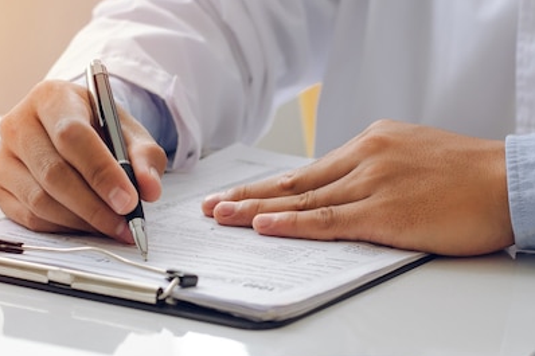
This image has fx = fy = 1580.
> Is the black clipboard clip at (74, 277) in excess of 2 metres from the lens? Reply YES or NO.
NO
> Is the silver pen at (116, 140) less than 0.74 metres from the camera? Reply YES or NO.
NO
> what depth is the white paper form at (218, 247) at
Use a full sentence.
Relative to the camera, the white paper form at (218, 247) sits at a depth of 0.909 metres.
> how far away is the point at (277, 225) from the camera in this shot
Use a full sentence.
From the viewpoint of this photo, the point at (277, 225) is 0.940 metres away.
